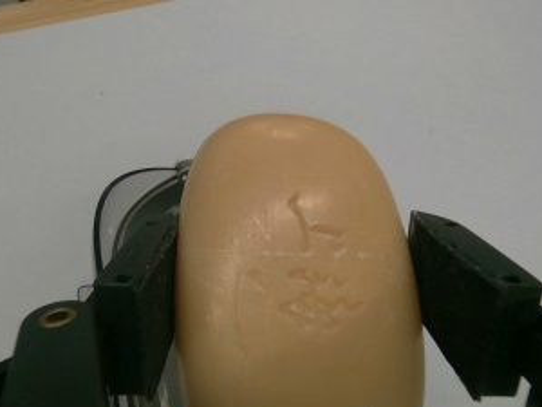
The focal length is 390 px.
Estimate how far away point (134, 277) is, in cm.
7.1
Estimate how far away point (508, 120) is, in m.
0.255
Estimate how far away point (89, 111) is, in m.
0.249
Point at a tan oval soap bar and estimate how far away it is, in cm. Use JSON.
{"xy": [299, 326], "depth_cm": 7.7}
